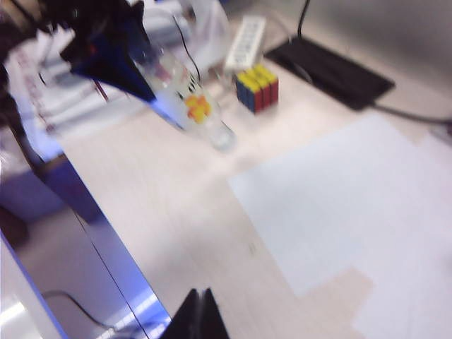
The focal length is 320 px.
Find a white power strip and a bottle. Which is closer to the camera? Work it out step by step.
White power strip: pixel (245, 49), depth ≈ 67.2 cm
Bottle: pixel (182, 102), depth ≈ 37.9 cm
Comparison: 37.9 < 67.2
Closer to the camera: bottle
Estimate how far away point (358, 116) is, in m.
0.582
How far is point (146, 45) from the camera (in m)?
0.362
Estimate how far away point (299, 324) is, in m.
0.391
